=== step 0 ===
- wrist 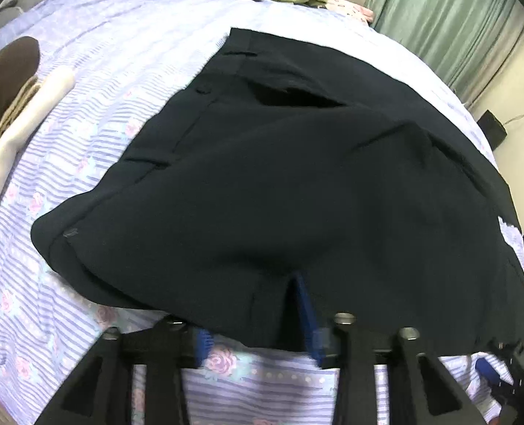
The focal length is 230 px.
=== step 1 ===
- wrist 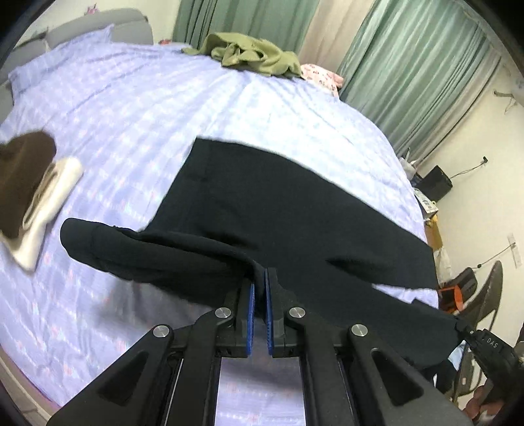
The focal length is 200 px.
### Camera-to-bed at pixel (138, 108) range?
Maybe 0.430 meters.

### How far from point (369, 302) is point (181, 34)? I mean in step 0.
Somewhere around 0.478 meters.

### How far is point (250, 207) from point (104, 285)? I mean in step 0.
0.094 meters or so.

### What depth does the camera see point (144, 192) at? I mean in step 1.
0.318 meters, roughly.

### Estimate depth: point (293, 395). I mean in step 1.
That's 0.221 meters.

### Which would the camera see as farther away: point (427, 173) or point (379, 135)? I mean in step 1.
It's point (427, 173).

